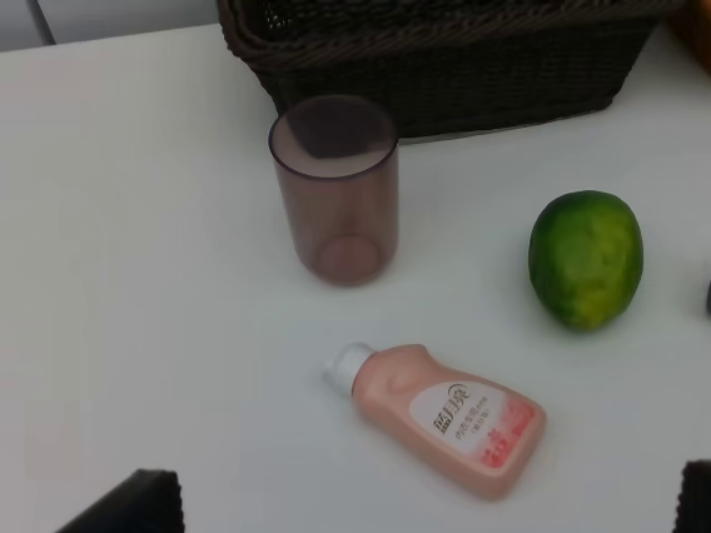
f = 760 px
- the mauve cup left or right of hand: Left
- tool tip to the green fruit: 306 mm
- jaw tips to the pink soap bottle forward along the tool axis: 219 mm
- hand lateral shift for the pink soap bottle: Right: 27 mm
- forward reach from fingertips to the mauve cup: 333 mm
